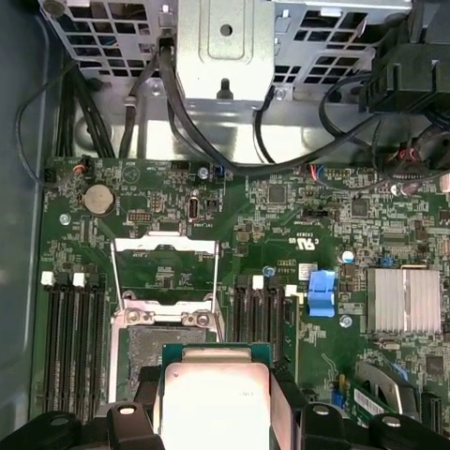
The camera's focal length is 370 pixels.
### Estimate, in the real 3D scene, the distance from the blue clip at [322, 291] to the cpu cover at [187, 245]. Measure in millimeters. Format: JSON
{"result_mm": 96}

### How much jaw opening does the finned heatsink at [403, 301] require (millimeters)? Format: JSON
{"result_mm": 46}

